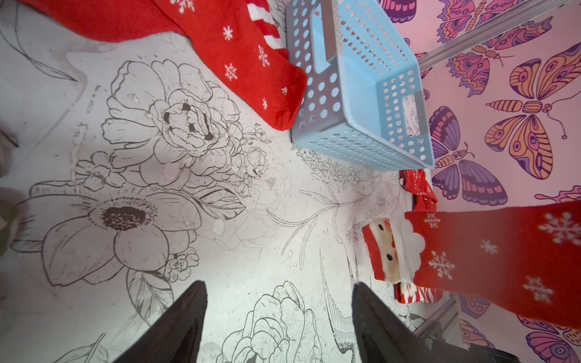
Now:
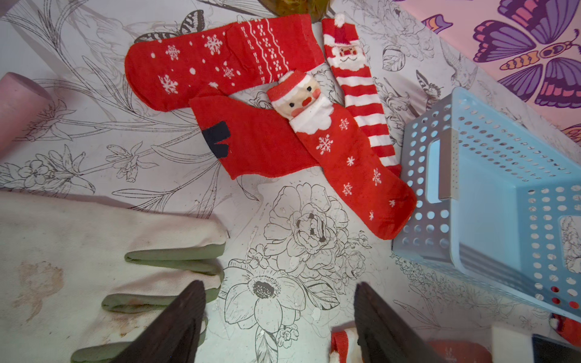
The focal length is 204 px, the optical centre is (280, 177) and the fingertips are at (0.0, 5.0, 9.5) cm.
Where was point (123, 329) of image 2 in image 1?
out of view
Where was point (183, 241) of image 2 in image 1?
out of view
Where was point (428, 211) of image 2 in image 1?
[319, 83]
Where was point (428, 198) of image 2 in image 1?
[317, 69]
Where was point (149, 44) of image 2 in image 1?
out of view
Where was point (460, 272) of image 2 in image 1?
[353, 128]
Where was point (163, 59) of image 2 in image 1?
out of view
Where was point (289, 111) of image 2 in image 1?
out of view
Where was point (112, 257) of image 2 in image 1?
out of view
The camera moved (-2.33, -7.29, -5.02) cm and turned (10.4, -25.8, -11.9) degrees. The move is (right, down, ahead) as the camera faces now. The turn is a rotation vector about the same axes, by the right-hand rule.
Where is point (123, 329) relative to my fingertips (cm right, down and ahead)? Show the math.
In image 1: out of view, so can't triangulate
Depth ≈ 16.3 cm
Right of the camera ≈ -12.6 cm
Down from the camera ≈ 11.4 cm
From the fingertips = (right, down, depth) - fingertips = (-12.6, 11.4, 16.3) - (0.0, 5.0, 9.5) = (-12.6, 6.4, 6.8) cm
If I closed now, would that point be between the fingertips? no
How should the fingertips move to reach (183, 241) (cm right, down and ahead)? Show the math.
In image 1: out of view, so can't triangulate
Depth ≈ 19.0 cm
Right of the camera ≈ -9.0 cm
Down from the camera ≈ 5.6 cm
From the fingertips = (right, down, depth) - fingertips = (-9.0, 5.6, 19.0) - (0.0, 5.0, 9.5) = (-9.0, 0.6, 9.5) cm
If I closed now, would that point be between the fingertips? no
